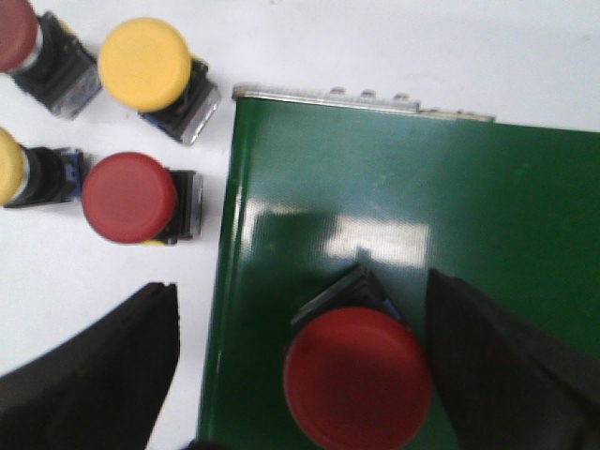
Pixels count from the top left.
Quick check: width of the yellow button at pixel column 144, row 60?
3.8 cm
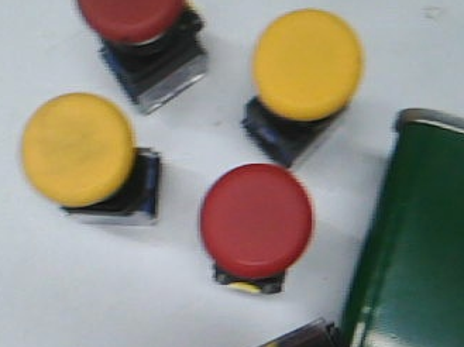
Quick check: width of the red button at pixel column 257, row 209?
3.7 cm
